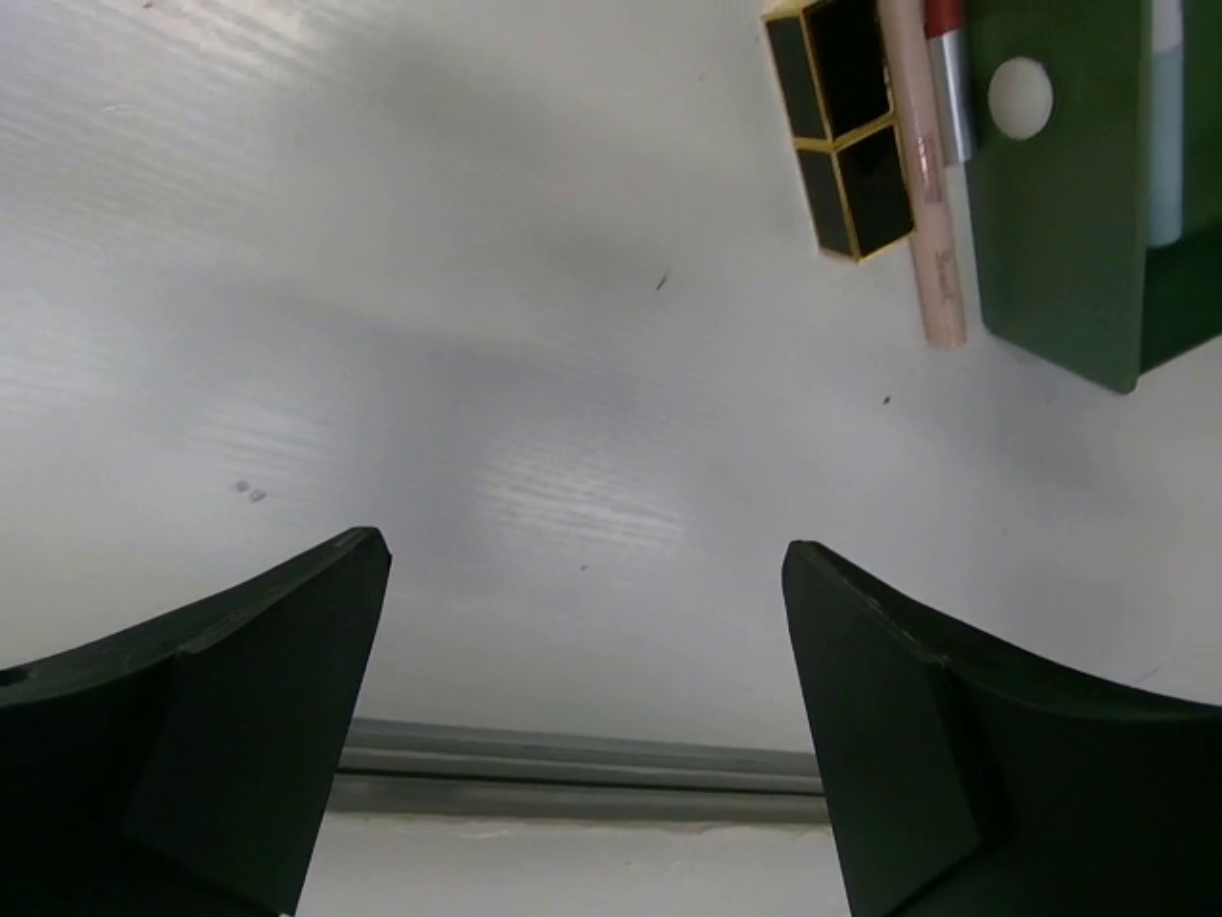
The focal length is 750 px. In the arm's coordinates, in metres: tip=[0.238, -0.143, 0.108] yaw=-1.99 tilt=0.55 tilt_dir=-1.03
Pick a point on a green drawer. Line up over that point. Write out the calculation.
Green drawer: pixel (1060, 191)
Spot straight below the gripper: (487, 391)
Offset right in the picture ~ 0.164 m
Offset up in the picture ~ 0.060 m
Picture right, in the arm's axes = (cos(yaw), sin(yaw)) = (cos(-1.99), sin(-1.99)) = (-0.407, -0.913)
Picture up, in the arm's axes = (-sin(yaw), cos(yaw)) = (0.913, -0.407)
Move = offset right * picture right + offset up * picture up = 0.164 * (-0.407, -0.913) + 0.060 * (0.913, -0.407) = (-0.012, -0.174) m
Target = tip + move = (0.238, -0.143) + (-0.012, -0.174) = (0.226, -0.317) m
Distance to move = sqrt((-0.012)**2 + (-0.174)**2) = 0.174 m
Lined up already (within 0.02 m)? 0.174 >= 0.02, so no
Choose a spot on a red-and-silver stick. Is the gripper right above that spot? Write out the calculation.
Red-and-silver stick: pixel (949, 65)
Spot straight below the gripper: (487, 391)
Offset right in the picture ~ 0.142 m
Offset up in the picture ~ 0.094 m
Picture right, in the arm's axes = (cos(yaw), sin(yaw)) = (cos(-1.99), sin(-1.99)) = (-0.407, -0.913)
Picture up, in the arm's axes = (-sin(yaw), cos(yaw)) = (0.913, -0.407)
Move = offset right * picture right + offset up * picture up = 0.142 * (-0.407, -0.913) + 0.094 * (0.913, -0.407) = (0.028, -0.168) m
Target = tip + move = (0.238, -0.143) + (0.028, -0.168) = (0.266, -0.311) m
Distance to move = sqrt(0.028**2 + (-0.168)**2) = 0.170 m
Lined up (within 0.02 m)? 0.170 >= 0.02, so no
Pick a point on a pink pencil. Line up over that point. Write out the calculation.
Pink pencil: pixel (921, 191)
Spot straight below the gripper: (487, 391)
Offset right in the picture ~ 0.142 m
Offset up in the picture ~ 0.058 m
Picture right, in the arm's axes = (cos(yaw), sin(yaw)) = (cos(-1.99), sin(-1.99)) = (-0.407, -0.913)
Picture up, in the arm's axes = (-sin(yaw), cos(yaw)) = (0.913, -0.407)
Move = offset right * picture right + offset up * picture up = 0.142 * (-0.407, -0.913) + 0.058 * (0.913, -0.407) = (-0.005, -0.153) m
Target = tip + move = (0.238, -0.143) + (-0.005, -0.153) = (0.233, -0.296) m
Distance to move = sqrt((-0.005)**2 + (-0.153)**2) = 0.153 m
Lined up already (within 0.02 m)? 0.153 >= 0.02, so no
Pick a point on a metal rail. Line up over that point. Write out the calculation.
Metal rail: pixel (575, 767)
Spot straight below the gripper: (487, 391)
Offset right in the picture ~ 0.029 m
Offset up in the picture ~ -0.178 m
Picture right, in the arm's axes = (cos(yaw), sin(yaw)) = (cos(-1.99), sin(-1.99)) = (-0.407, -0.913)
Picture up, in the arm's axes = (-sin(yaw), cos(yaw)) = (0.913, -0.407)
Move = offset right * picture right + offset up * picture up = 0.029 * (-0.407, -0.913) + (-0.178) * (0.913, -0.407) = (-0.174, 0.046) m
Target = tip + move = (0.238, -0.143) + (-0.174, 0.046) = (0.064, -0.097) m
Distance to move = sqrt((-0.174)**2 + 0.046**2) = 0.180 m
Lined up already (within 0.02 m)? 0.180 >= 0.02, so no
